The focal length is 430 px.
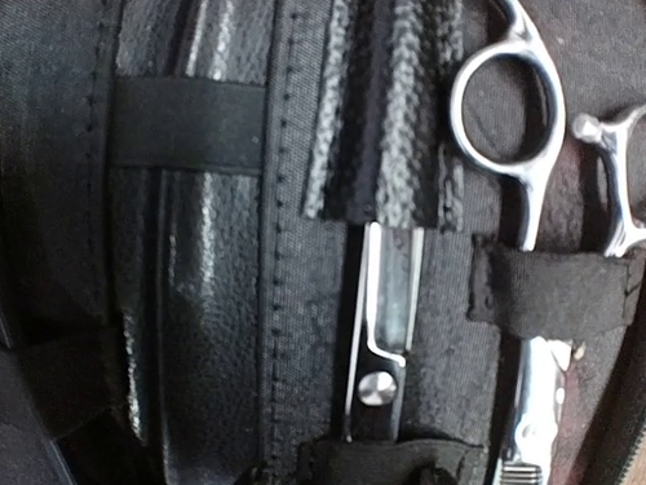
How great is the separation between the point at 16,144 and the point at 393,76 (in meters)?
0.072

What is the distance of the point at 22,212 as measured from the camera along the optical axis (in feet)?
0.229

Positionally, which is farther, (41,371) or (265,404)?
(265,404)

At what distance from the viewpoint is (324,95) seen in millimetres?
77

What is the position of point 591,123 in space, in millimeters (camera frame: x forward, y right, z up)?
(70, 51, 23)

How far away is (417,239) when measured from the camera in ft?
0.259

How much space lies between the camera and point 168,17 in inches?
2.90

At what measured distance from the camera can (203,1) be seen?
0.242 ft

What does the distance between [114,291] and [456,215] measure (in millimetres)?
69

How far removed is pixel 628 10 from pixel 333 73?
0.069m

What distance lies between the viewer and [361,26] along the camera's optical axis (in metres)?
0.074

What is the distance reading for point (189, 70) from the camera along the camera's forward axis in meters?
0.076

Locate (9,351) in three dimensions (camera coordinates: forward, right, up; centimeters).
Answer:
(6.3, -5.7, -1.9)

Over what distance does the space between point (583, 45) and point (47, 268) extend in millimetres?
117

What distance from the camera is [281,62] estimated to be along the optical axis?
0.252ft

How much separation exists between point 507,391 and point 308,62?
7.9cm

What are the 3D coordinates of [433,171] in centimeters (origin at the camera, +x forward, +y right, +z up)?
(7.6, 2.0, 1.3)

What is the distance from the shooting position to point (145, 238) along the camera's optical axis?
8.0cm

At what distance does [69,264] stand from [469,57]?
3.40 inches
